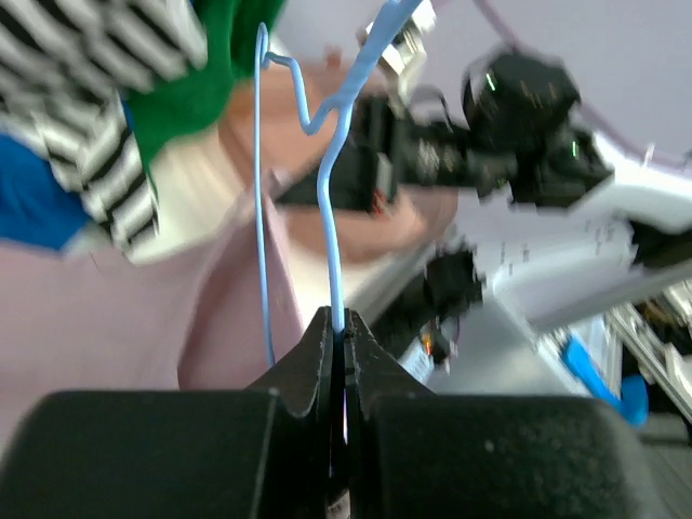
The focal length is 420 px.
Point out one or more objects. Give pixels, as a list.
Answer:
- blue hanger (380, 37)

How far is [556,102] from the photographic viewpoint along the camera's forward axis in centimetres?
30.2

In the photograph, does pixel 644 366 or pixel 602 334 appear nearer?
pixel 602 334

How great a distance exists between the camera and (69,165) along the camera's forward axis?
405 mm

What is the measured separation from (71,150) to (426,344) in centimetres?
53.5

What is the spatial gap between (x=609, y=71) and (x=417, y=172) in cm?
52.7

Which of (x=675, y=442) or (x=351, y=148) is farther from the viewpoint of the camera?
(x=675, y=442)

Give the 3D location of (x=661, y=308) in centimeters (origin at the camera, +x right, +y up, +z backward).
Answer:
(113.4, -16.4, -150.6)

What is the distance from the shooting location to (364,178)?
0.35 metres

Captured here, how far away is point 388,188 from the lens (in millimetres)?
341

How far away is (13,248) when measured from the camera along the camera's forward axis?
37.4cm

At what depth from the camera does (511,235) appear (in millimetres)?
869

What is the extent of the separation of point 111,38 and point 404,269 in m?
0.53

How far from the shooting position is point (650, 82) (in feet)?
2.11

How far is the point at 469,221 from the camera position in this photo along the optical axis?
35.64 inches

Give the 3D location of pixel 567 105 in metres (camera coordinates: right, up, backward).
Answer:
(0.163, 0.117, -0.310)

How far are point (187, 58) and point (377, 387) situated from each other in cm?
36.8

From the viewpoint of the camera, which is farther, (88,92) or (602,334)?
(602,334)
